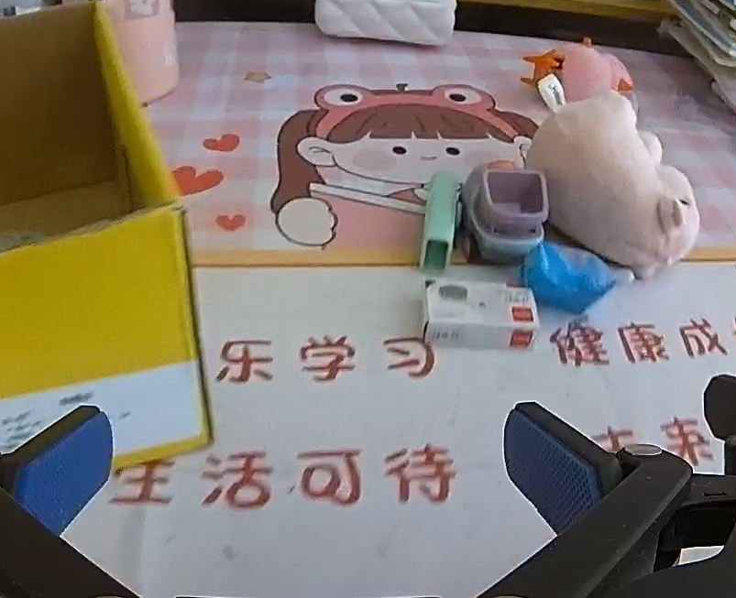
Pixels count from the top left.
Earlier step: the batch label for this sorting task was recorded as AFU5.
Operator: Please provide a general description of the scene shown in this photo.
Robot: The photo shows a tabletop with a pink checked covering that bears a cartoon girl and red Chinese characters. An open yellow box stands on the left, while a plush toy, a small white box, a blue crumpled item and several pastel-coloured objects are grouped towards the right. Two gripper fingers with blue pads are visible at the lower edges.
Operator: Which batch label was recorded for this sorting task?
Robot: The recorded batch label was AFU5.
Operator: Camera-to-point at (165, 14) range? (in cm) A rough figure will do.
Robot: About 45 cm
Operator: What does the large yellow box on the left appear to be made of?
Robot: The yellow box appears to be made of cardboard.
